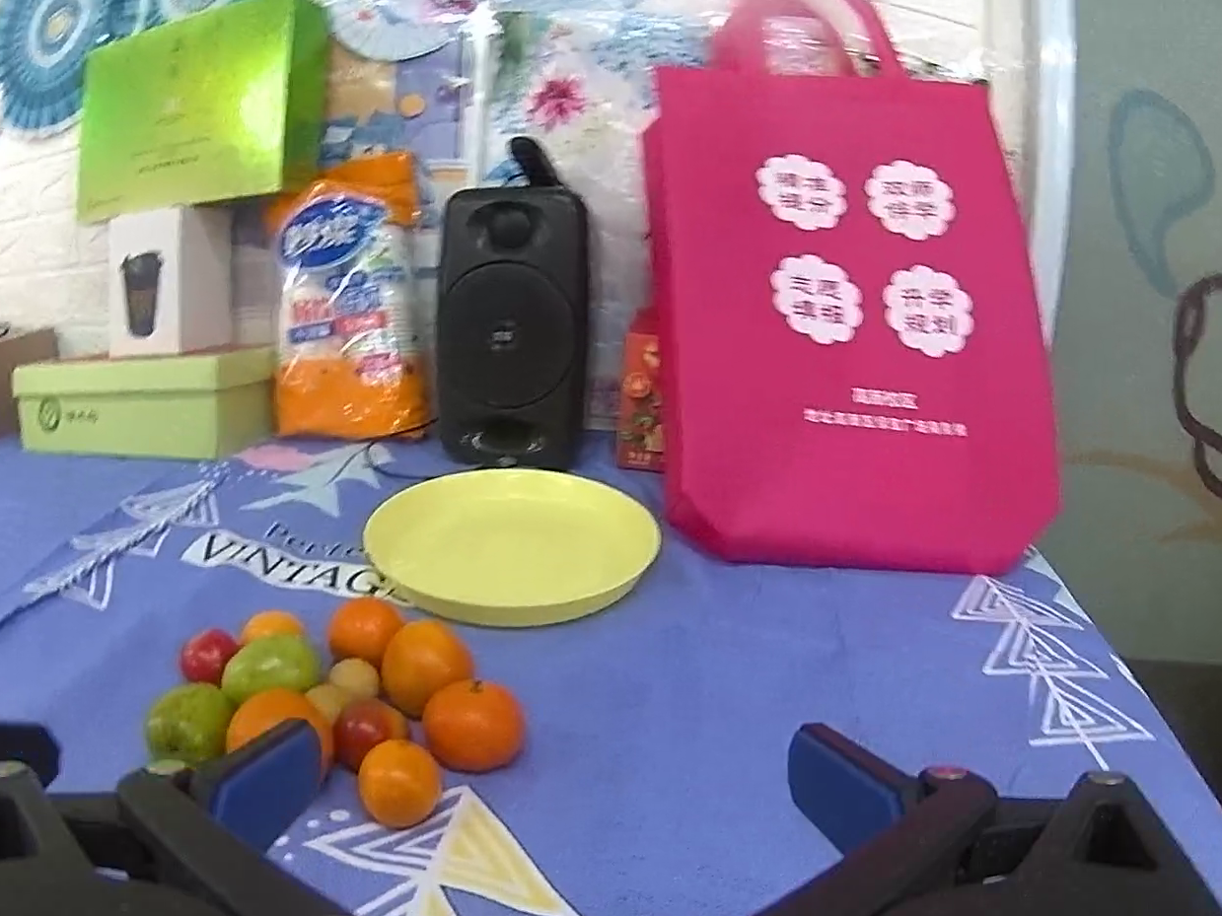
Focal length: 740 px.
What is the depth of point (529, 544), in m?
0.48
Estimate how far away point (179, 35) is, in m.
0.53
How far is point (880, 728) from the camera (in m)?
0.32
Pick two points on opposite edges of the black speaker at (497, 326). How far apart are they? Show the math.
Real span: about 12.3 cm
Endpoints: (437, 326), (588, 326)
Span in the image = 588 - 437 = 151 px
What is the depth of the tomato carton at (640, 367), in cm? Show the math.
Real span: about 13.0 cm
Endpoints: (640, 312), (640, 468)
Span in the image = 468 - 312 = 156 px
Depth = focal length * real span / span in the image = 740 * 13.0 / 156 = 61.7 cm
